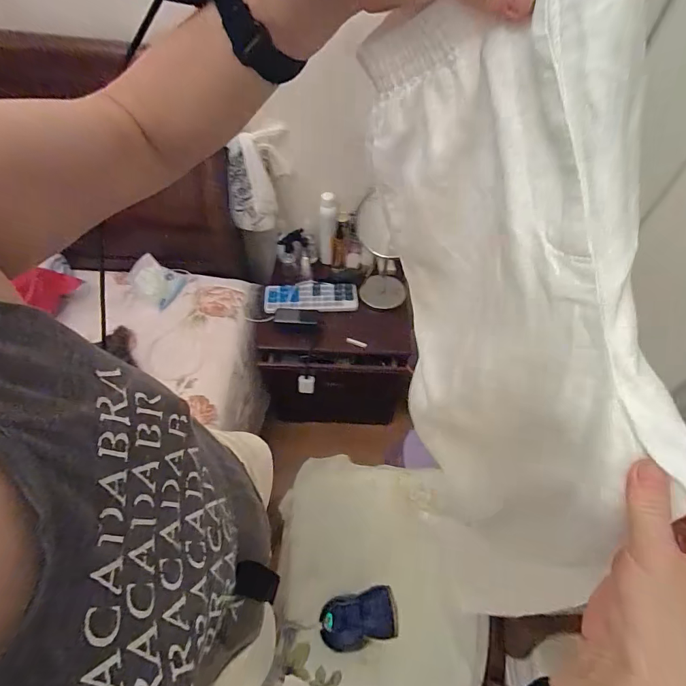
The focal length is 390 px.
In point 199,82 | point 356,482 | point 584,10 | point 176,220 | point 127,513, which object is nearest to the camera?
point 584,10

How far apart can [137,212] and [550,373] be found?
4.039ft

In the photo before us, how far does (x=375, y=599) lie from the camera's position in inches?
24.90

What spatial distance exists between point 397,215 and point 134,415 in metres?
0.274

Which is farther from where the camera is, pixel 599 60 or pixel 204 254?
pixel 204 254

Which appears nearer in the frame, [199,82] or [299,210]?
[199,82]

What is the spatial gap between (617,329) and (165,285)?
1.229m

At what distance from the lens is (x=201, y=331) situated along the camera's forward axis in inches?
46.09

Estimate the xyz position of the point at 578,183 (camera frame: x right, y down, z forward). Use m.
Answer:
(0.134, -0.091, 0.224)

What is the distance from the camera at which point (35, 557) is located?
0.584 ft

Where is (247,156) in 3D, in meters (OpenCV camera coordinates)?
(-0.260, -0.508, 1.069)

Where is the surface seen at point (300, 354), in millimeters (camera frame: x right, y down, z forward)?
(-129, 36, 1188)

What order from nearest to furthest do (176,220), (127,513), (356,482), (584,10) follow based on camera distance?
1. (584,10)
2. (127,513)
3. (356,482)
4. (176,220)

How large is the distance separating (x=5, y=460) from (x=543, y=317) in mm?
321

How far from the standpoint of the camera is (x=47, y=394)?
21.4 centimetres

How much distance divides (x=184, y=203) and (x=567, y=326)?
1.151 metres

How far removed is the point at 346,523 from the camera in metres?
0.880

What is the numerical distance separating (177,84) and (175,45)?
0.098 ft

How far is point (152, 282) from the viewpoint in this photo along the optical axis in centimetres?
120.5

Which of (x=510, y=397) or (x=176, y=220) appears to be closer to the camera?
(x=510, y=397)

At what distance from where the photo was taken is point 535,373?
11.98 inches

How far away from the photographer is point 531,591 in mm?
710

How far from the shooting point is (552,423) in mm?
310
